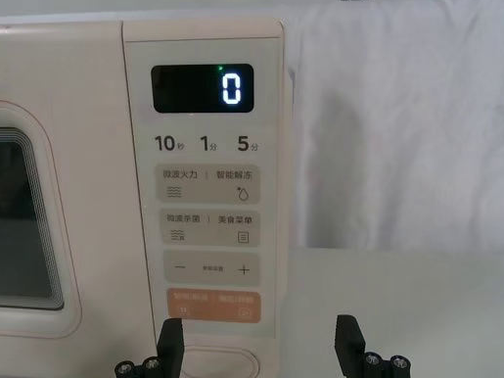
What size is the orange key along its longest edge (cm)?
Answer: about 5.9 cm
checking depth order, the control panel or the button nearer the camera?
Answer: the control panel
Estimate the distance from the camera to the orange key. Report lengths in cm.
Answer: about 24.1 cm
